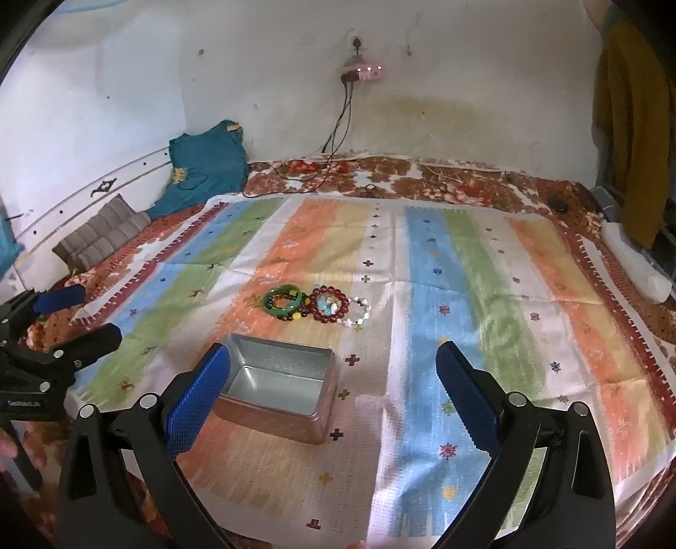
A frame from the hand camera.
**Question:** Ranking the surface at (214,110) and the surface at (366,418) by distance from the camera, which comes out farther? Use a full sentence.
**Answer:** Of the surface at (214,110) and the surface at (366,418), the more distant from the viewpoint is the surface at (214,110).

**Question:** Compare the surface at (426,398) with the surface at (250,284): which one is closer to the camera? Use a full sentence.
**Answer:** Comparing how far the surface at (426,398) and the surface at (250,284) are from the camera, the nearer is the surface at (426,398).

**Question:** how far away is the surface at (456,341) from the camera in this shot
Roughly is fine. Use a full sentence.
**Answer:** From the lens, the surface at (456,341) is about 0.36 m away.

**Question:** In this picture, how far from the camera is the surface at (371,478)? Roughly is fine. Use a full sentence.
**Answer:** Along the camera's viewing axis, the surface at (371,478) is 0.20 m out.

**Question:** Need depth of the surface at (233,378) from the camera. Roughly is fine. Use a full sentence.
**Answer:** Relative to the camera, the surface at (233,378) sits at a depth of 0.31 m.

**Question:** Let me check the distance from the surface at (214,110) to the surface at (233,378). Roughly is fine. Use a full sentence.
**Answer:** The distance of the surface at (214,110) from the surface at (233,378) is about 1.32 m.

